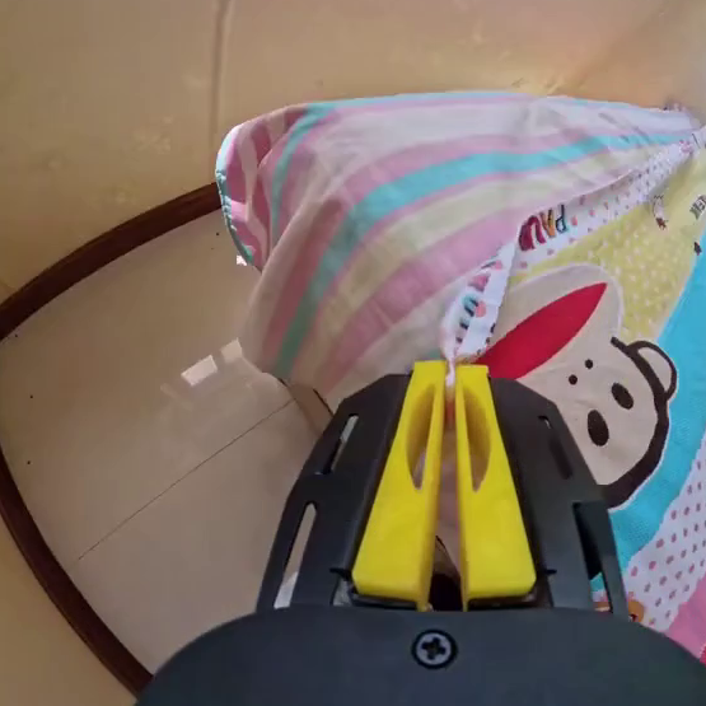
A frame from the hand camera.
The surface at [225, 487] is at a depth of 83.0 centimetres.
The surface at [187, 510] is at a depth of 79.6 centimetres.
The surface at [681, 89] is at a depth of 78.1 centimetres.
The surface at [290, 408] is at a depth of 92.0 centimetres.
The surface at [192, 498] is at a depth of 81.0 centimetres.
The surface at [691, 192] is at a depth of 44.5 centimetres.
